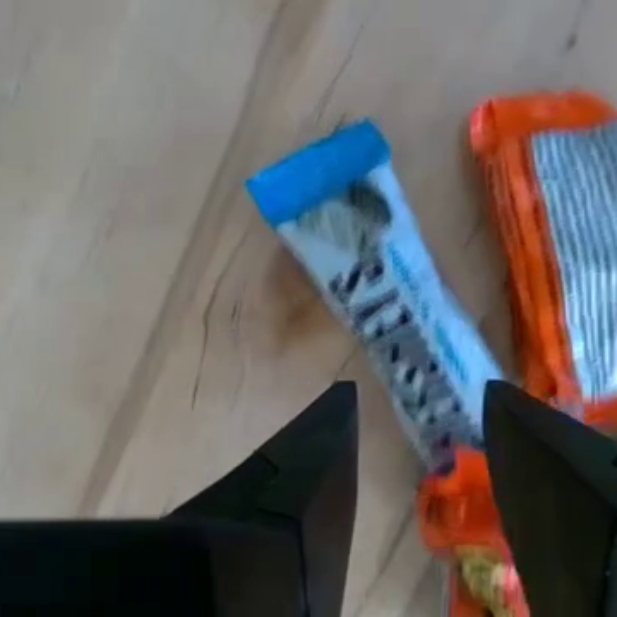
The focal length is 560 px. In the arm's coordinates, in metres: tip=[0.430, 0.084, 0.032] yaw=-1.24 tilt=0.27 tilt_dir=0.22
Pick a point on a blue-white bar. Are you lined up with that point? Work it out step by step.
Blue-white bar: at (374, 290)
Going straight down, the gripper lands at: (417, 376)
Offset right in the picture ≈ -0.010 m
Offset up in the picture ≈ 0.021 m
Picture right, in the arm's axes = (cos(yaw), sin(yaw)) = (cos(-1.24), sin(-1.24)) = (0.325, -0.946)
Picture up, in the arm's axes = (-sin(yaw), cos(yaw)) = (0.946, 0.325)
Move = offset right × picture right + offset up × picture up = -0.010 × (0.325, -0.946) + 0.021 × (0.946, 0.325) = (0.017, 0.016) m
New position = tip + move = (0.430, 0.084) + (0.017, 0.016) = (0.447, 0.100) m
Distance to move = √(0.017² + 0.016²) = 0.023 m
Lined up (within 0.02 m)? 0.023 ≥ 0.02, so no
